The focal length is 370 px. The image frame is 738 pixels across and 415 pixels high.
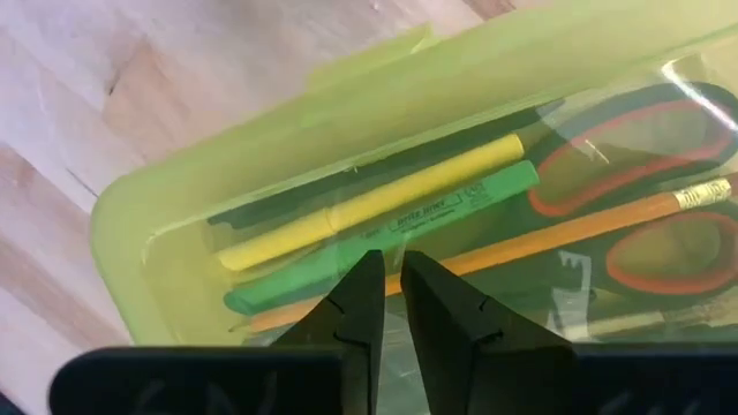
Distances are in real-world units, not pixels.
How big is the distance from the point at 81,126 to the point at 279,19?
8.5 cm

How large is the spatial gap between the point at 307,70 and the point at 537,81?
71 millimetres

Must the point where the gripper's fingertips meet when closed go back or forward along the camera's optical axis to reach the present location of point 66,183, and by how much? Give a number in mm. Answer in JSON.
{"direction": "forward", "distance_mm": 34}

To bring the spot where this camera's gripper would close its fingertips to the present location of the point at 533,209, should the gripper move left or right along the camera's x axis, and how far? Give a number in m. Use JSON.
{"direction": "right", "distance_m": 0.041}

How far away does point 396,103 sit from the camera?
10.9cm

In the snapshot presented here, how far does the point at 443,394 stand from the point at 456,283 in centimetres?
2.3

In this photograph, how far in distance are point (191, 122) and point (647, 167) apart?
0.15 metres

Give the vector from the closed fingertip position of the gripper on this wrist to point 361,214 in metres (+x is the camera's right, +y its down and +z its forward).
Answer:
(-0.012, -0.016, 0.007)

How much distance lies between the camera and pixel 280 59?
0.12 meters

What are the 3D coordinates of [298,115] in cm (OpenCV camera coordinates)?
(-2.1, -2.7, 11.2)

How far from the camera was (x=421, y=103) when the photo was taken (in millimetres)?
108

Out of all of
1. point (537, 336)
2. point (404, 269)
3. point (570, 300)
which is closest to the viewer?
point (537, 336)

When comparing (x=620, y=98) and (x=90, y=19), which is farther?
(x=90, y=19)

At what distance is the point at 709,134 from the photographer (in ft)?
0.35

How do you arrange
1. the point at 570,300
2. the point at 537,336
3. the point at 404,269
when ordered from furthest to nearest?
1. the point at 570,300
2. the point at 404,269
3. the point at 537,336

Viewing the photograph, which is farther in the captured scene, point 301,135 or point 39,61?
point 39,61

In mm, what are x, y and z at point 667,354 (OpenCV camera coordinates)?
(28, 14, 35)

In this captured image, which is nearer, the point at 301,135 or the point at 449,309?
the point at 449,309

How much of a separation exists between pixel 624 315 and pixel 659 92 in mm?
71

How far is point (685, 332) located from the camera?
0.12 meters

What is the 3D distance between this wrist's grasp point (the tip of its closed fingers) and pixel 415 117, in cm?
4.5

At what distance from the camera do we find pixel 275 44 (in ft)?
0.40

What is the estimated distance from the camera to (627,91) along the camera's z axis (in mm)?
105

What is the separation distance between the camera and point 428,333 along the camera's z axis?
8.5cm

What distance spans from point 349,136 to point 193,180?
53 mm

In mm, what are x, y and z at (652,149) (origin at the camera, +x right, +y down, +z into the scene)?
(83, -17, 108)

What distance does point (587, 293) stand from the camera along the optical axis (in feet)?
0.40
